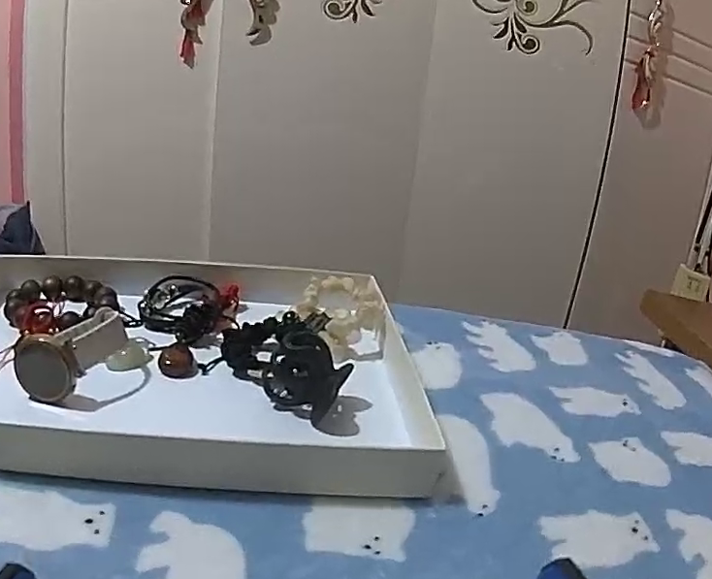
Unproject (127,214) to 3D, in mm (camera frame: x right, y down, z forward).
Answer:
(-462, -165, 1162)

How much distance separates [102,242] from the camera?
1.18 meters

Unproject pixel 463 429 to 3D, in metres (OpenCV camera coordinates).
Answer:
(0.070, 0.088, 0.372)

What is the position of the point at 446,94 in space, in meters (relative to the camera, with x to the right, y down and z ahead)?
(0.184, -0.390, 1.138)

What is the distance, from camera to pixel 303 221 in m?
1.21

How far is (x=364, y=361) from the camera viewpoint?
43.5cm

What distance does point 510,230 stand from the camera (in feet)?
4.07

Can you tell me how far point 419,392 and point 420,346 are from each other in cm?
12.1

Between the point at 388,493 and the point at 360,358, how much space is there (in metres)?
0.15

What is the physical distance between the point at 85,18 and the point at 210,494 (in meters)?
1.07

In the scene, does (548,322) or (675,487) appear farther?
(548,322)

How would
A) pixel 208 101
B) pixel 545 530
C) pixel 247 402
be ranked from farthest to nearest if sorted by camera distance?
pixel 208 101
pixel 247 402
pixel 545 530

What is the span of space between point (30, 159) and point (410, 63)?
0.79 metres

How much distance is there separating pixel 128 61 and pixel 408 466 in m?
1.04

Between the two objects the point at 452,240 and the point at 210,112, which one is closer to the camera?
the point at 210,112

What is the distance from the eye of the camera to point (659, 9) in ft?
3.54

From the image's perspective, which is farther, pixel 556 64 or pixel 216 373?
pixel 556 64

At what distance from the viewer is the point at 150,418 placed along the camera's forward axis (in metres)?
0.33

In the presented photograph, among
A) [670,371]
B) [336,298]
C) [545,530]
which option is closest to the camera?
[545,530]

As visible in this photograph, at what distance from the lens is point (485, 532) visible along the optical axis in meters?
0.29

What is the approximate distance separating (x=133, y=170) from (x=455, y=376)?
36.28 inches

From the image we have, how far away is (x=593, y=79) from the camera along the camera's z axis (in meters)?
1.13

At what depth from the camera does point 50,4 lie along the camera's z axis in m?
0.99
